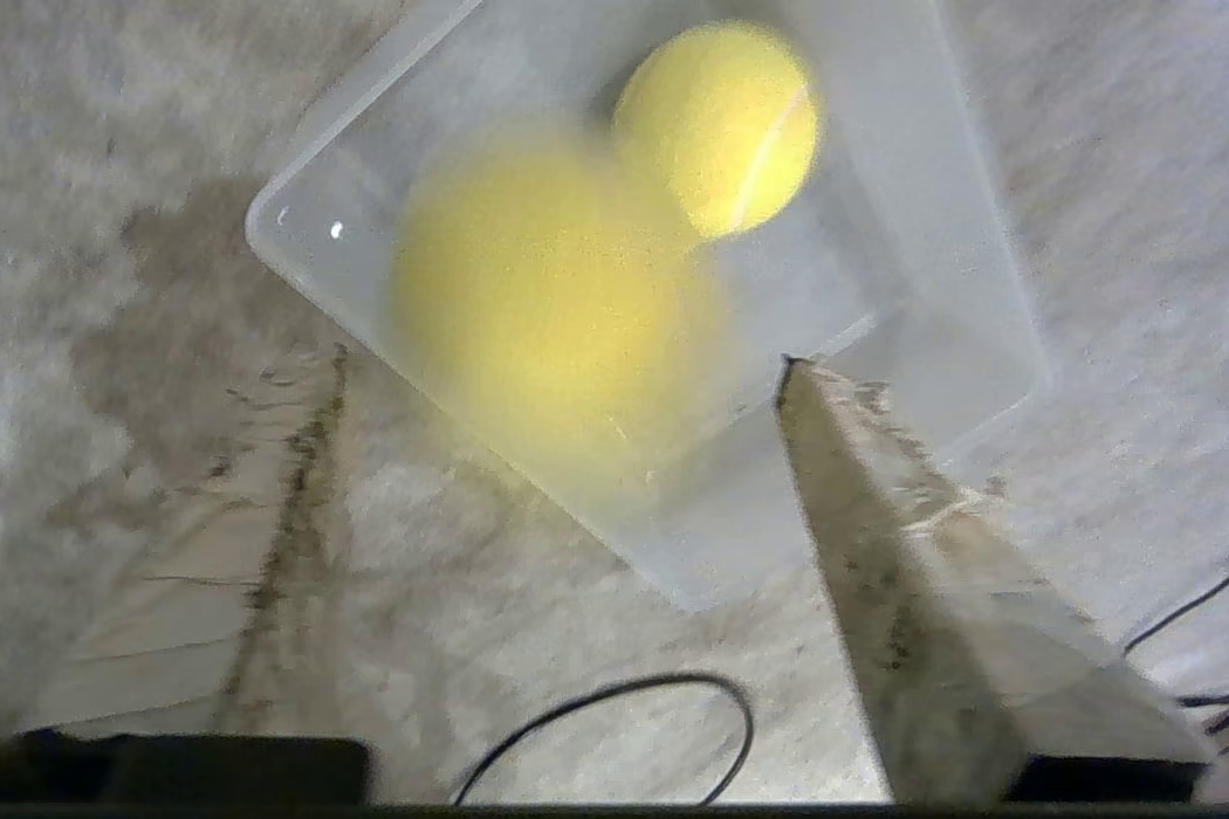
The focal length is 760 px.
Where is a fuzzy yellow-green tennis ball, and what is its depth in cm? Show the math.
Pixel: (718, 109)
Endpoints: (656, 50), (796, 190)
Apparent size = sqrt((796 - 656)^2 + (190 - 50)^2) = 198 px
Real size ≈ 6.3 cm
Depth = focal length * real size / apparent size = 760 * 6.3 / 198 = 24.2 cm
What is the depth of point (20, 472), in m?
0.32
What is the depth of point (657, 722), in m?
0.55
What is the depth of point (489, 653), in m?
0.46
